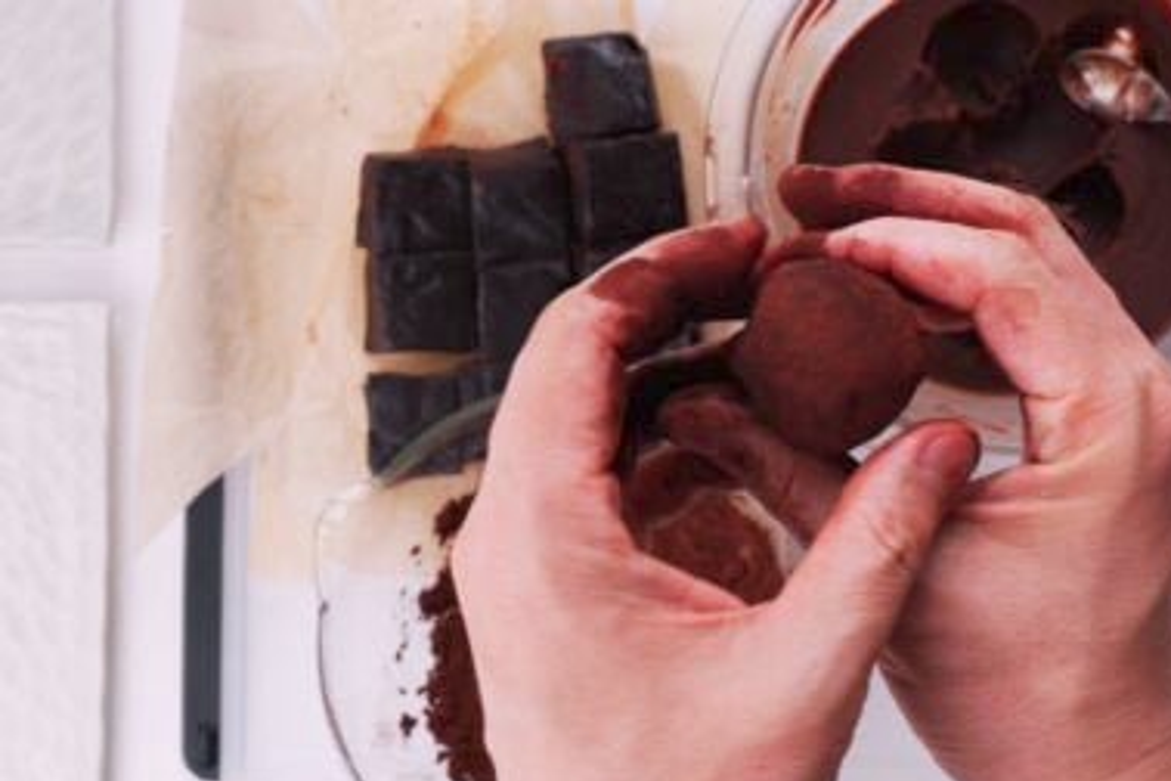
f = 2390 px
required jaw opening for the cocoa-dusted truffle ball near (828, 354) = 4.5 centimetres
the chocolate bar piece near (624, 193)_width = 3.9 centimetres
the stack of chocolate squares near (506, 233) depth value = 75.4 centimetres
nearest pick (the metal spoon near (1157, 106), the cocoa-dusted truffle ball near (828, 354)) = The cocoa-dusted truffle ball
estimated width of the dark chocolate square near (518, 202) = 2.9 centimetres
the stack of chocolate squares near (506, 233) size along longest axis = 15.6 centimetres
